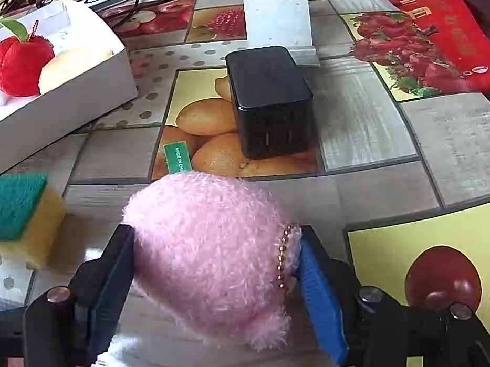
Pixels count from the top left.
[request] Direction in the image for moving the fluffy pink plush toy to the white box at (92, 86)? Choose up or down.
(A) up (B) down
[reply] (A) up
[request] In the wrist camera image, does the red plush apple need to be moved right or left to be at the black block at (268, 102)?
(A) left (B) right
[reply] (B) right
[request] Which way does the pale folded card need to move relative to the camera to reach the fluffy pink plush toy, farther or closer?
(A) closer (B) farther
[reply] (A) closer
[request] From the camera's view, compared with the pale folded card, is the red plush apple right or left?
(A) right (B) left
[reply] (B) left
[request] Quick check: is the black block at (268, 102) more than 90 mm wide?
(A) No (B) Yes
[reply] (A) No
[request] Which side of the image should the white box at (92, 86) move toward to become horizontally centred?
(A) right (B) left
[reply] (A) right
